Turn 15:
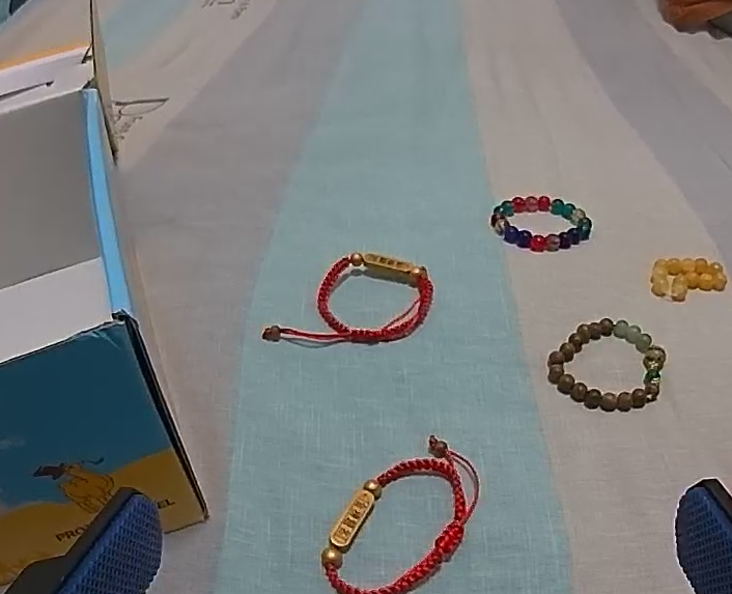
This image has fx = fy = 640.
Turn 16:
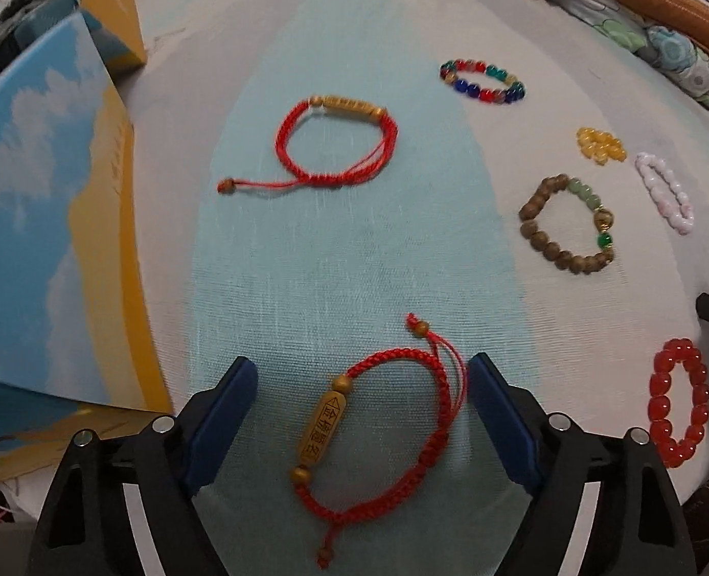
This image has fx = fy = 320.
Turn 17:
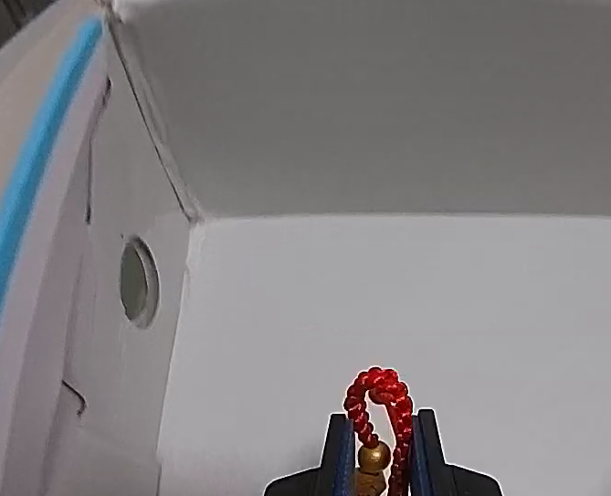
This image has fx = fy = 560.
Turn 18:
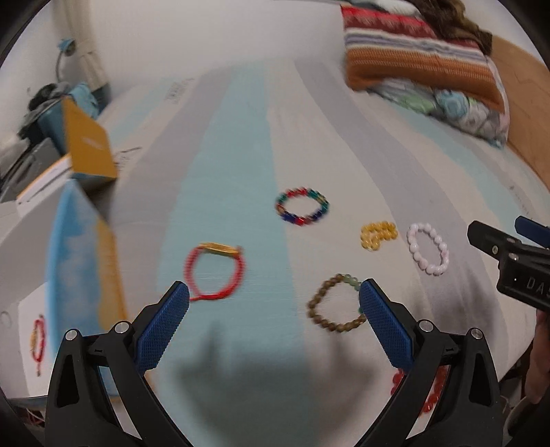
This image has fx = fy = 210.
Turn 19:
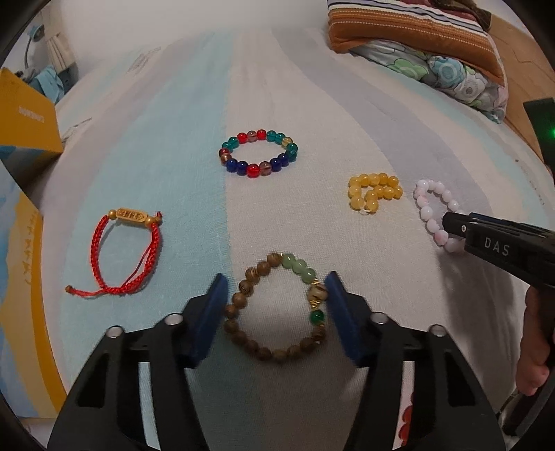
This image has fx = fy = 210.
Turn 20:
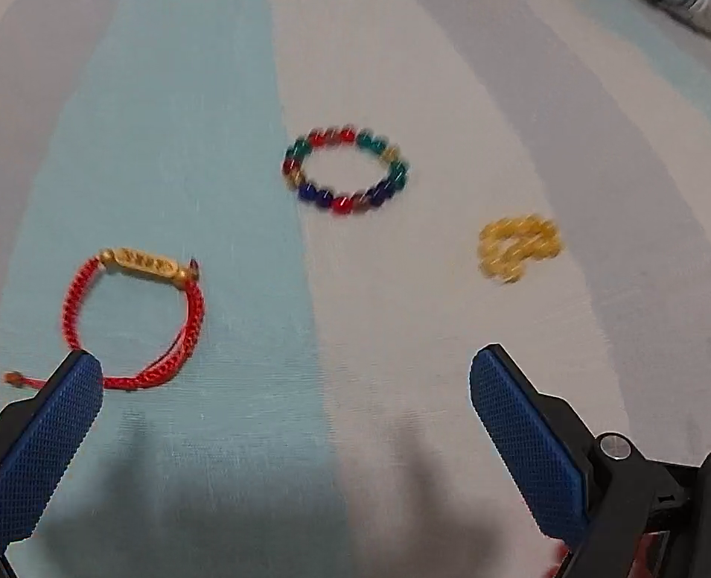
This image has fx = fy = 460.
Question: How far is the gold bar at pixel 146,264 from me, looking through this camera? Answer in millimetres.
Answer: 186 mm

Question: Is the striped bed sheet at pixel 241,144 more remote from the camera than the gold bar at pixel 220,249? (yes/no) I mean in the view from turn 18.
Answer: yes

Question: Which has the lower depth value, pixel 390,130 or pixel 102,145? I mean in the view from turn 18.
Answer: pixel 102,145

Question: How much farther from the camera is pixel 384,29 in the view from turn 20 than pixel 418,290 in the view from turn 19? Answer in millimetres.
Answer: 221 mm

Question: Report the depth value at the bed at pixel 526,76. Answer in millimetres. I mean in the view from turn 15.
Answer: 658 mm

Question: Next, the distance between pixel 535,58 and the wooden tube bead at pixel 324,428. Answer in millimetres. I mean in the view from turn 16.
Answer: 371 mm

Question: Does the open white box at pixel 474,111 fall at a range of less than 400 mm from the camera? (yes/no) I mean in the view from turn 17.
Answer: yes

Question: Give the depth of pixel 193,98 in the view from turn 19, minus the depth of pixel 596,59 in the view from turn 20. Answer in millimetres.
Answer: -118 mm

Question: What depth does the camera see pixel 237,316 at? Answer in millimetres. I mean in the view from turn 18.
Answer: 185 mm

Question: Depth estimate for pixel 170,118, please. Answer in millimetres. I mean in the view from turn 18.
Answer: 536 mm

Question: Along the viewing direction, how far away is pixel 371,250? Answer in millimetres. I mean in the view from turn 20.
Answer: 218 mm

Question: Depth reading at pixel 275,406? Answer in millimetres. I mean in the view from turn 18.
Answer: 132 mm

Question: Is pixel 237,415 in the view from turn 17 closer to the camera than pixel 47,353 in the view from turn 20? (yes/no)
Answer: no

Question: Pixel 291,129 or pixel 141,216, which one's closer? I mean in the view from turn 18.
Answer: pixel 141,216

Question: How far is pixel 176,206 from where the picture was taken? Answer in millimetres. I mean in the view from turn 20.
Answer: 213 mm

